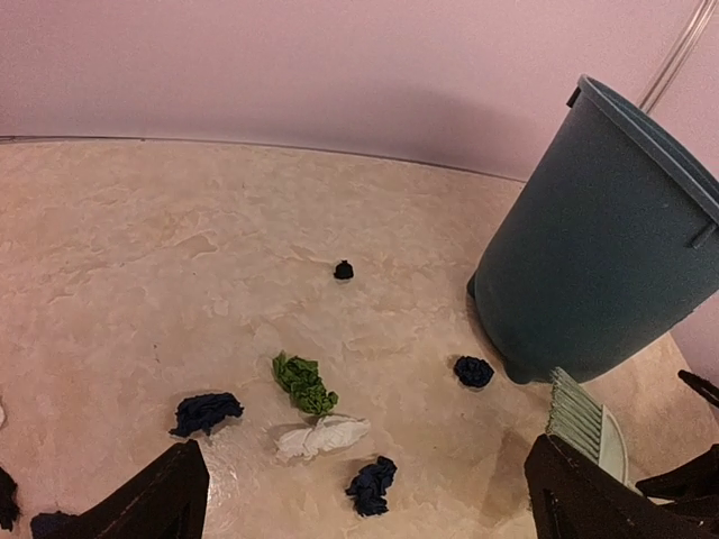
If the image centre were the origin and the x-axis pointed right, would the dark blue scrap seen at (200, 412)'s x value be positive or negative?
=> negative
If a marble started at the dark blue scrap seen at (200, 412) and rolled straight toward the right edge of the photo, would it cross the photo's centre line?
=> yes
